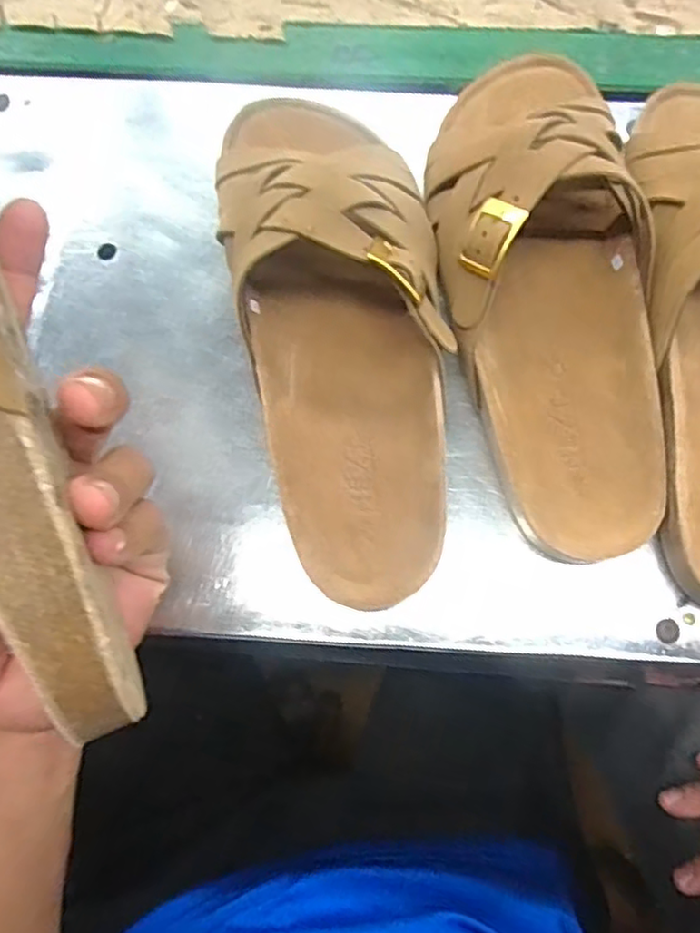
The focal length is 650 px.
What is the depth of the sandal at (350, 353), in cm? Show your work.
Edge pixels: (283, 97), (400, 603)
Physical size ≈ 23.7 cm
Size in the image = √((400 - 283)² + (603 - 97)²) = 519 px
Distance from the camera = focal length × physical size / size in the image = 650 × 23.7 / 519 = 29.7 cm
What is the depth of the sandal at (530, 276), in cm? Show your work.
Edge pixels: (507, 60), (611, 556)
Physical size ≈ 23.4 cm
Size in the image = √((611 - 507)² + (556 - 60)²) = 507 px
Distance from the camera = focal length × physical size / size in the image = 650 × 23.4 / 507 = 30.0 cm
